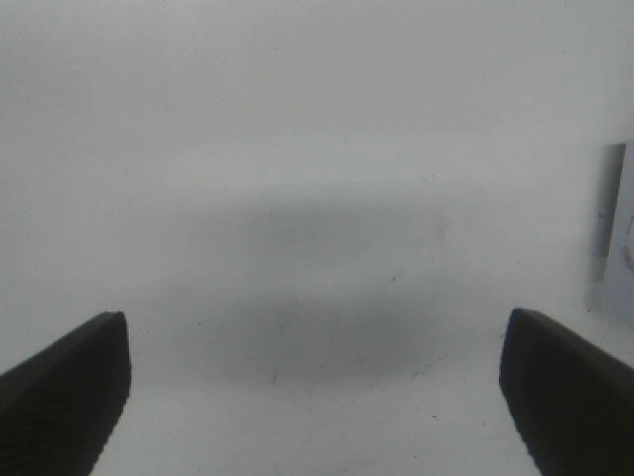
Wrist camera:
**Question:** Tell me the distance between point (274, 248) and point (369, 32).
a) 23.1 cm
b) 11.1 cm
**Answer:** b) 11.1 cm

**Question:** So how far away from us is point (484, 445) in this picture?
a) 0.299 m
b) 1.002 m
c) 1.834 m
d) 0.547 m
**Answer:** a) 0.299 m

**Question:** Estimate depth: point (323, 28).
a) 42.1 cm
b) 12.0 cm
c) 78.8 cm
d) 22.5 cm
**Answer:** d) 22.5 cm

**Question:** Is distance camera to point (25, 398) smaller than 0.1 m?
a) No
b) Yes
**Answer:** b) Yes

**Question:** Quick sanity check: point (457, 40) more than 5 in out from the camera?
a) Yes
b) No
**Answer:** a) Yes

